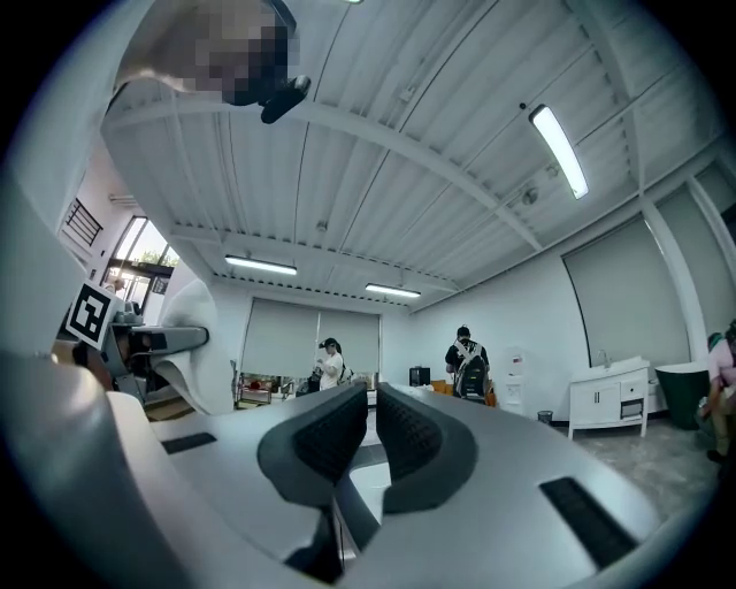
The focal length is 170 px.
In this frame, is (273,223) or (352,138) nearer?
(352,138)

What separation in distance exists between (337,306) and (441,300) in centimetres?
298.5

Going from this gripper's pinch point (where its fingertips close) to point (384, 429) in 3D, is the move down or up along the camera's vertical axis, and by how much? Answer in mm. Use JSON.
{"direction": "down", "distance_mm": 33}

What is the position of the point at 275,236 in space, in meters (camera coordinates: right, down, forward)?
(-1.583, -0.972, 2.575)

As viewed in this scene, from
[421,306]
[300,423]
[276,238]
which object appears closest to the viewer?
[300,423]

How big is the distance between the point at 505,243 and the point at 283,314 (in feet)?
17.62

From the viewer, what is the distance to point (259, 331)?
4.06 meters

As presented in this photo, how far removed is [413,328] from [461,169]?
16.178 ft

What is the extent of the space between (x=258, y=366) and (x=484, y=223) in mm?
5657

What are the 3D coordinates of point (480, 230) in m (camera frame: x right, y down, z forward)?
(1.710, -1.021, 2.395)

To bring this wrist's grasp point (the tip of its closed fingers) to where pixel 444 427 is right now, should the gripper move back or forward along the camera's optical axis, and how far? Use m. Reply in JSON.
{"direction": "back", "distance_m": 0.040}

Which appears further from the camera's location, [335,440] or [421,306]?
[421,306]

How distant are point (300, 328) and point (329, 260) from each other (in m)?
2.50

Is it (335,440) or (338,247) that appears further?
(338,247)

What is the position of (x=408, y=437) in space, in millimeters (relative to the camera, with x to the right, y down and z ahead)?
(20, 76, 77)

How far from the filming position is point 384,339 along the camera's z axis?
17.550 ft

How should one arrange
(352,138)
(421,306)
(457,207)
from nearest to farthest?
(352,138) → (457,207) → (421,306)

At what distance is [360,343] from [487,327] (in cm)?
343.4

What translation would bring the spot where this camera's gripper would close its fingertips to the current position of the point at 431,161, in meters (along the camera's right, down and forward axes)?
(0.556, -1.273, 1.205)

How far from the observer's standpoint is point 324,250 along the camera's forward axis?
117.30 inches

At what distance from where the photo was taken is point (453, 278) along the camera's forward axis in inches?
156.69

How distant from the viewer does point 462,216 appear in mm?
2180

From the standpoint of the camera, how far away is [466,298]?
13.094 ft

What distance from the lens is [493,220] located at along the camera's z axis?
2.16 metres

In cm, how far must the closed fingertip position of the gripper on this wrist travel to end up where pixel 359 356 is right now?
521.9

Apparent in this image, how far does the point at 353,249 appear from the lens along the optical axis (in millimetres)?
2965

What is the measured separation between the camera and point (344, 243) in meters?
2.80
